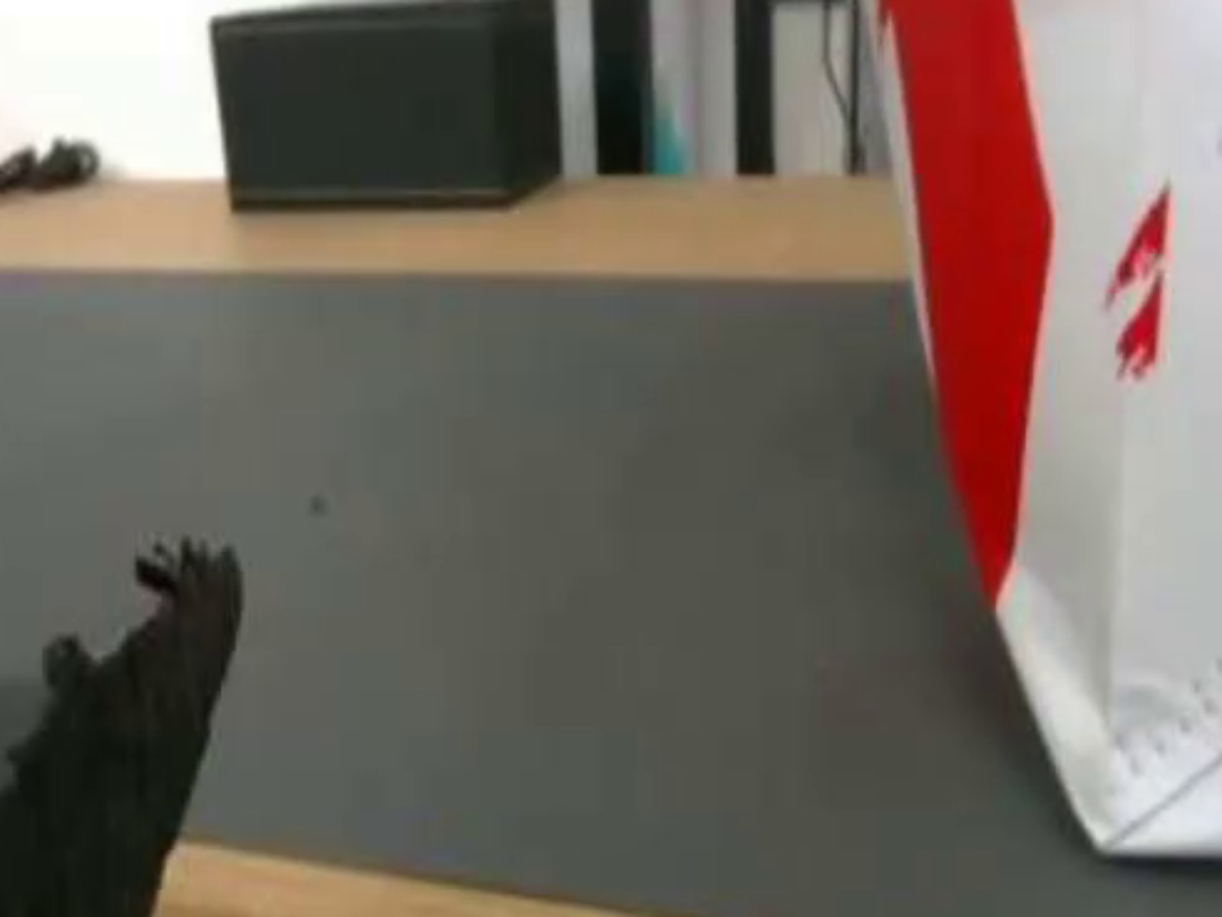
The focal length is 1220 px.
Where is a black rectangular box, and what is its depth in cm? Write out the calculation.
Pixel: (361, 103)
Edge pixels: (221, 115), (558, 96)
Size in the image = √((558 - 221)² + (115 - 96)²) = 338 px
Real size ≈ 22.7 cm
Distance = focal length · real size / size in the image = 1220 · 22.7 / 338 = 81.9 cm
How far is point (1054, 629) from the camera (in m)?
0.242
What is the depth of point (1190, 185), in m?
0.205
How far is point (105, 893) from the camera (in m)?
0.099
